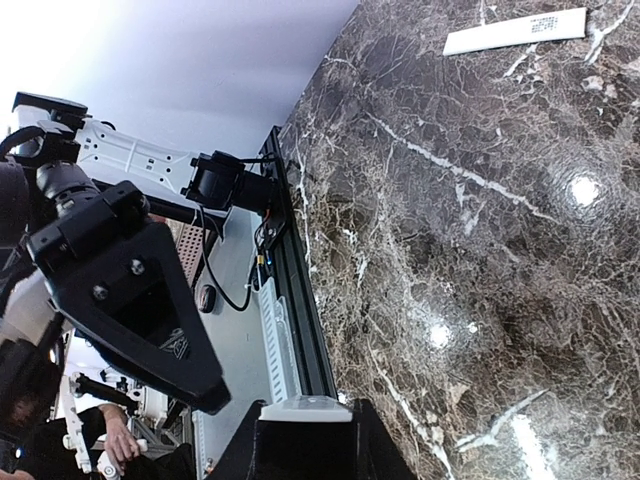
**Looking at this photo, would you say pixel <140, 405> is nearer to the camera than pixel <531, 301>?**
No

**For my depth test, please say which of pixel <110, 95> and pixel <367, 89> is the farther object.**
pixel <110, 95>

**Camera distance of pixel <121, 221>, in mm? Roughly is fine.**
151

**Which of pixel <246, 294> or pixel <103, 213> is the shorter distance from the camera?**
pixel <103, 213>

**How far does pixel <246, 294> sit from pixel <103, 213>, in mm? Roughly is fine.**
443

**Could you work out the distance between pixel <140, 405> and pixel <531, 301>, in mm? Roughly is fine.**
1069

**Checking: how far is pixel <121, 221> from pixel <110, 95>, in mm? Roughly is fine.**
600

